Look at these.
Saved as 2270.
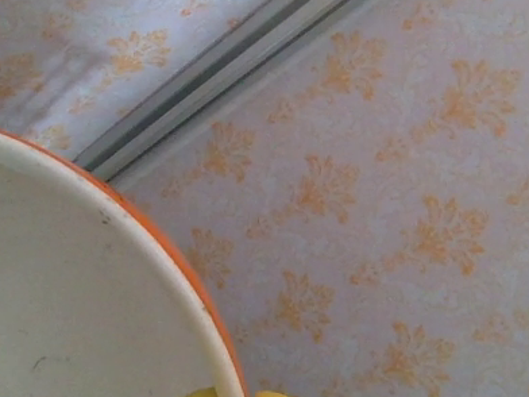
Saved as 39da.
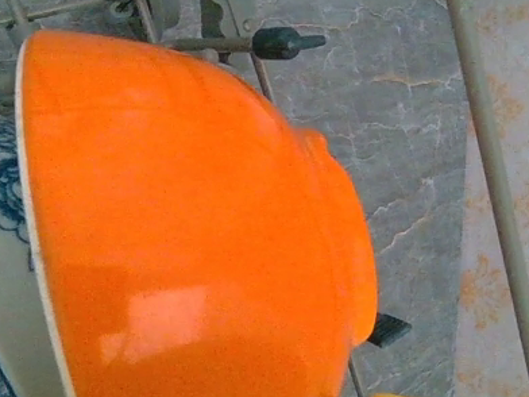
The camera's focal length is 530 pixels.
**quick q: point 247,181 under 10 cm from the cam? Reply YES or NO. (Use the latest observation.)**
YES

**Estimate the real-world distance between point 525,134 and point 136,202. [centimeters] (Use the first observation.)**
approx. 32.9 cm

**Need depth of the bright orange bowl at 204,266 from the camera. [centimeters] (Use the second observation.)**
approx. 7.3 cm

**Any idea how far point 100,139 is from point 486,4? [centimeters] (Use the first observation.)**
approx. 32.8 cm

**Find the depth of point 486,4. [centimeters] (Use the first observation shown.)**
approx. 36.2 cm

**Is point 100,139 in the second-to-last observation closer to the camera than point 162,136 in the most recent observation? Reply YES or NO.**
NO

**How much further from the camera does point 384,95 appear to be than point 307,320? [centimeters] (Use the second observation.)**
approx. 24.2 cm

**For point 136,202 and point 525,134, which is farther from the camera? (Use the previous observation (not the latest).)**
point 136,202

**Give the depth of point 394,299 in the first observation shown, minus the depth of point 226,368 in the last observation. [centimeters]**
31.1 cm

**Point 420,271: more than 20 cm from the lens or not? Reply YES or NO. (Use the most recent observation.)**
YES

